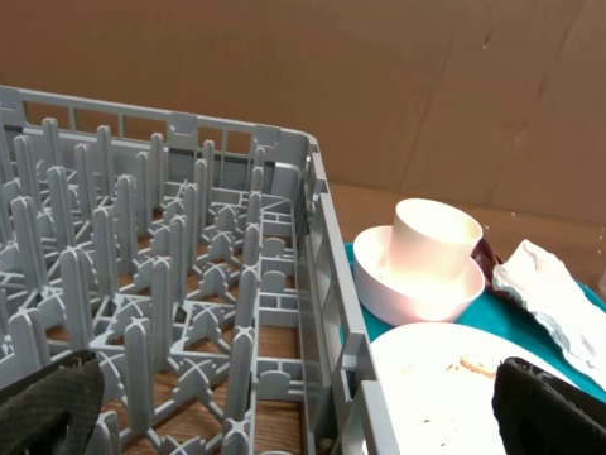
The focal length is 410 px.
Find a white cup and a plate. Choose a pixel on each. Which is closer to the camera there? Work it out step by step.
White cup: pixel (434, 219), depth ≈ 37.2 cm
Plate: pixel (438, 393), depth ≈ 29.6 cm
Compare the depths: 29.6 < 37.2
Closer: plate
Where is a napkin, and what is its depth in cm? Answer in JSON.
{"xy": [600, 346], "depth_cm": 35.2}
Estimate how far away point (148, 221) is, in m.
0.404
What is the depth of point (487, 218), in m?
0.610
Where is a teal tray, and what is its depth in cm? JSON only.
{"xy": [491, 316], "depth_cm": 39.5}
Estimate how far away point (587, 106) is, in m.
0.561
